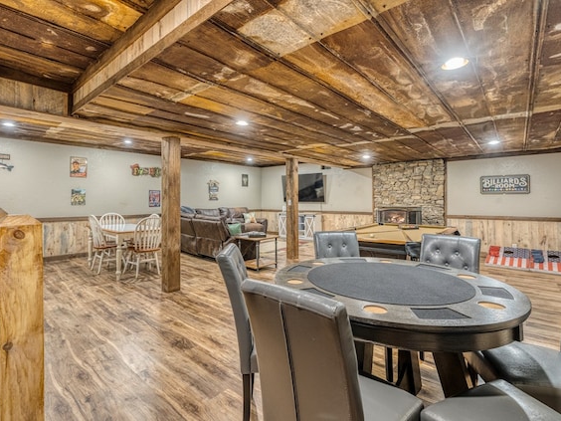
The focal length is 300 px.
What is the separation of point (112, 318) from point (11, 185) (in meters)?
4.15

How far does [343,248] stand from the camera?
313 cm

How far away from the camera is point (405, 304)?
1460mm

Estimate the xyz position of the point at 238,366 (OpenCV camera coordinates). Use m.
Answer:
(-0.33, 1.21, 2.33)

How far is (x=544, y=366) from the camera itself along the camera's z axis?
1.46 meters

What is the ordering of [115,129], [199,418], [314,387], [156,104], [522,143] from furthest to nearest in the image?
[522,143], [115,129], [156,104], [199,418], [314,387]

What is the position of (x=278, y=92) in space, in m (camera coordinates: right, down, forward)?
(-0.02, -1.03, 2.62)

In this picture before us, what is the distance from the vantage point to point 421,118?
3570 millimetres

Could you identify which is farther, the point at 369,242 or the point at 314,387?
the point at 369,242

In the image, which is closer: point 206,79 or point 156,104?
point 206,79

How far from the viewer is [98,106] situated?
9.56ft

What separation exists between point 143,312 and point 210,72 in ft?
8.80

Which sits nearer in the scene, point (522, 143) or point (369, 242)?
point (369, 242)

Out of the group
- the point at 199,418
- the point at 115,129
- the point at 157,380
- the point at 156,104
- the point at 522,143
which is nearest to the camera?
the point at 199,418

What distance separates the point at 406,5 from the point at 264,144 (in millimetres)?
3895

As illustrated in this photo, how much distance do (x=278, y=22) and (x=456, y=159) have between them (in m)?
6.84

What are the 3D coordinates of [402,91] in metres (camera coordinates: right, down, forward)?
(1.07, -1.05, 2.66)

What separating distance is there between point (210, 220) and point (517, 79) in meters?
4.94

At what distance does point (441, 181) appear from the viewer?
23.7 ft

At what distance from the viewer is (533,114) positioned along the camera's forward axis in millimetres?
3474

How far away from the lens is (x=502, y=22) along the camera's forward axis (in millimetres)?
1642

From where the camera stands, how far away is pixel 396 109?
319cm

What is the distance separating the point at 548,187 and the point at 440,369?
659cm
